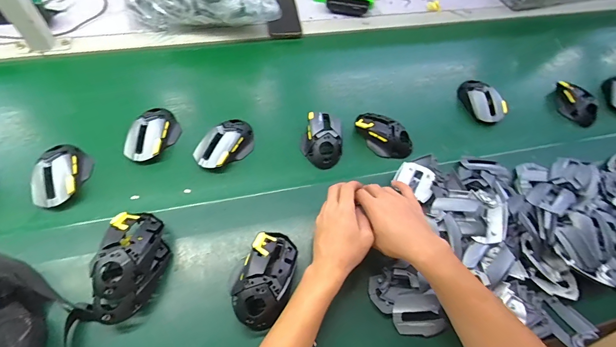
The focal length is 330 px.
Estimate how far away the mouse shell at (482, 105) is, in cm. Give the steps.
Edges: (465, 81), (500, 121)
Real span ≈ 11.3 cm
Span in pixels = √((500 - 465)² + (121 - 81)²) = 53 px
Distance from the camera = focal length × real span / span in pixels = 330 × 11.3 / 53 = 70.4 cm
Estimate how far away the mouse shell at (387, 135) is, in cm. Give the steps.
Edges: (361, 114), (405, 158)
Real span ≈ 11.8 cm
Span in pixels = √((405 - 361)² + (158 - 114)²) = 62 px
Distance from the camera = focal length × real span / span in pixels = 330 × 11.8 / 62 = 62.8 cm
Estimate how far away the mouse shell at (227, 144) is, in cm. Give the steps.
Edges: (193, 156), (253, 132)
Real span ≈ 11.4 cm
Span in pixels = √((253 - 193)² + (156 - 132)²) = 65 px
Distance from the camera = focal length × real span / span in pixels = 330 × 11.4 / 65 = 57.9 cm
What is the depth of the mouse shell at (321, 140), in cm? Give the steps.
Edges: (321, 112), (322, 169)
Real span ≈ 10.5 cm
Span in pixels = √((322 - 321)² + (169 - 112)²) = 57 px
Distance from the camera = focal length × real span / span in pixels = 330 × 10.5 / 57 = 60.8 cm
